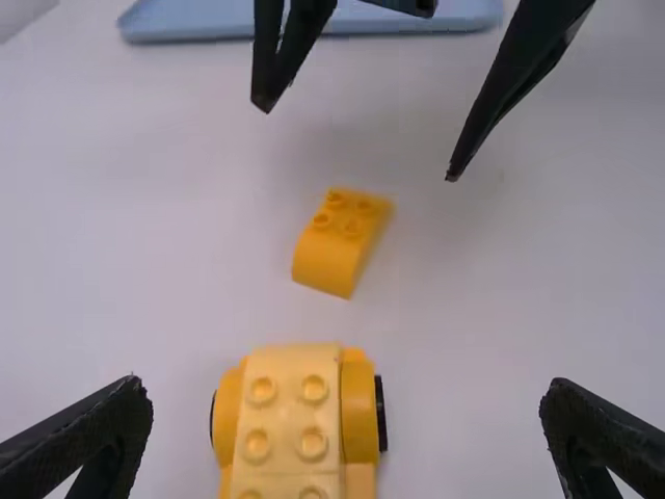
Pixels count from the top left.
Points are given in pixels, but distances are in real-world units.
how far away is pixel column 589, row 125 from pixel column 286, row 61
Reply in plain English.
~0.209 metres
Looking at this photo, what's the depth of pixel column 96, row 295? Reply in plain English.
About 0.209 metres.
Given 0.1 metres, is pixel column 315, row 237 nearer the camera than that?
Nope.
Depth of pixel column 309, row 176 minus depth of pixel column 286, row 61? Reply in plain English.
My estimate is 0.077 metres.
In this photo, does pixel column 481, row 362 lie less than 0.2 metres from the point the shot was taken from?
Yep.
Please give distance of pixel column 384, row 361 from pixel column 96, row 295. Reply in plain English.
Just about 0.152 metres.
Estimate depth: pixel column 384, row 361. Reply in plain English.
Looks like 0.175 metres.
